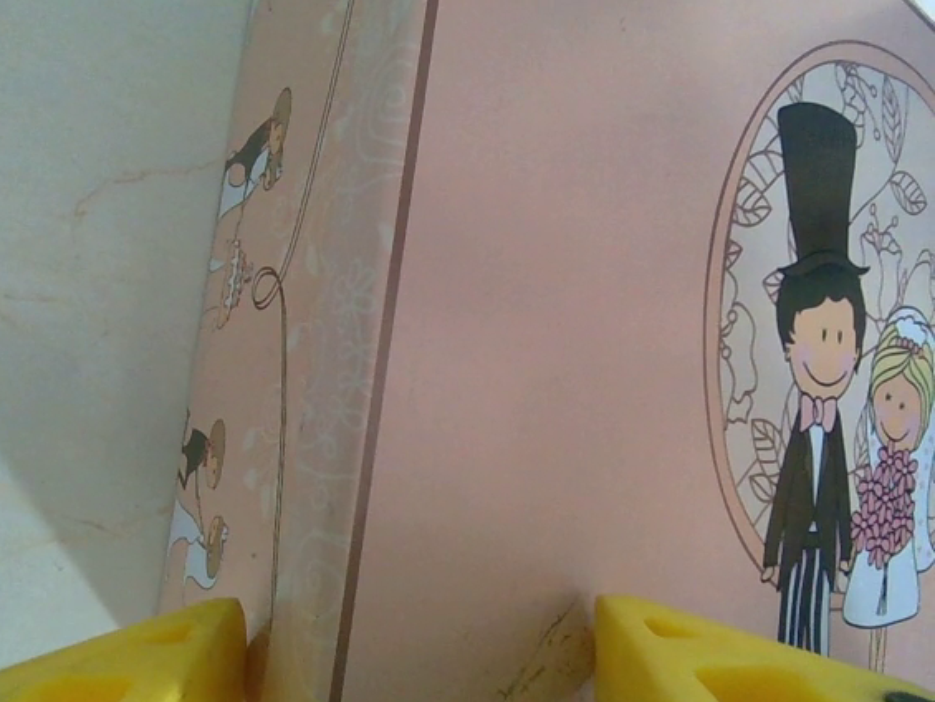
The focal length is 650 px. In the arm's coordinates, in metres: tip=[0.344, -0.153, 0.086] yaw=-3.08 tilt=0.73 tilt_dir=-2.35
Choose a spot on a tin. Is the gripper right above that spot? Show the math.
Tin: pixel (571, 325)
Going straight down, the gripper lands at: (417, 632)
Gap right in the image ≈ 0.018 m
Gap up in the image ≈ 0.044 m
Image right, in the arm's axes = (cos(yaw), sin(yaw)) = (cos(-3.08), sin(-3.08)) = (-0.998, -0.062)
Image up, in the arm's axes = (-sin(yaw), cos(yaw)) = (0.062, -0.998)
Move = gap right × image right + gap up × image up = 0.018 × (-0.998, -0.062) + 0.044 × (0.062, -0.998) = (-0.015, -0.045) m
Goal = tip + move = (0.344, -0.153) + (-0.015, -0.045) = (0.329, -0.198) m
Length of the move = √((-0.015)² + (-0.045)²) = 0.047 m
Lined up (within 0.02 m)? 0.047 ≥ 0.02, so no
